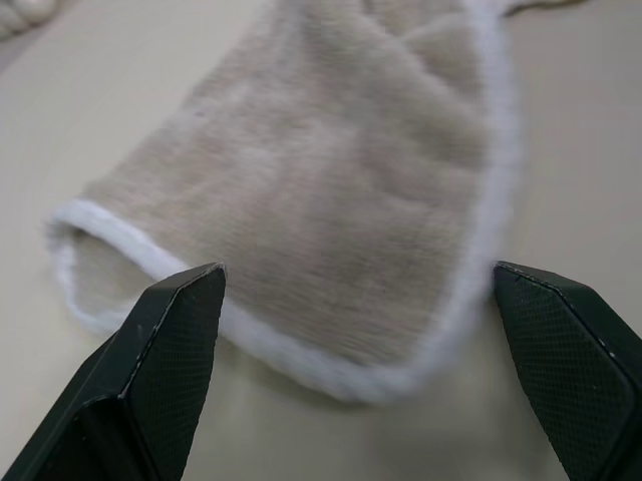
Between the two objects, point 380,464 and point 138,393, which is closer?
point 138,393

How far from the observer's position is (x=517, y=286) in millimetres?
86

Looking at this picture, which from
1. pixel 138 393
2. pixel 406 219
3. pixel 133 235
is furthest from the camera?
pixel 133 235

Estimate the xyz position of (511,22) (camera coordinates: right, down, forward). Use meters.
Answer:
(0.063, -0.073, 0.130)

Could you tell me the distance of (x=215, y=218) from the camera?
0.127 meters

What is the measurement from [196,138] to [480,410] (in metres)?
0.138

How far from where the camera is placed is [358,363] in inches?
3.63

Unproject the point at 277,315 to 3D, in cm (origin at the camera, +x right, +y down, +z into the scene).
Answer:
(-1.1, 1.9, 10.4)

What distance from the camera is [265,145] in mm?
139

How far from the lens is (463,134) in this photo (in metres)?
0.112

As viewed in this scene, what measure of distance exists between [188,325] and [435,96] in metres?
0.096

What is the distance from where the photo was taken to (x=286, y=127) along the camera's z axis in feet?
0.456

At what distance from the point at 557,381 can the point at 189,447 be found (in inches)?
2.73

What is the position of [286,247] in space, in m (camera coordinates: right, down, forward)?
(-0.010, 0.001, 0.111)

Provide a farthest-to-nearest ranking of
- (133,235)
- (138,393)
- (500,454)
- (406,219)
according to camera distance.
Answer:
(133,235) > (406,219) > (500,454) > (138,393)

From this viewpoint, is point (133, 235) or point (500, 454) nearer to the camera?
point (500, 454)

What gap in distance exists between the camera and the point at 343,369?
9.3 cm

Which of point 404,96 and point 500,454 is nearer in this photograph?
point 500,454

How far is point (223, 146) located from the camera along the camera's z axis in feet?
0.492

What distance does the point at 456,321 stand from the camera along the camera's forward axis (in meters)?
0.093

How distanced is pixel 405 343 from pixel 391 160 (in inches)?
2.02

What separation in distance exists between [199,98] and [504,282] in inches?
5.93
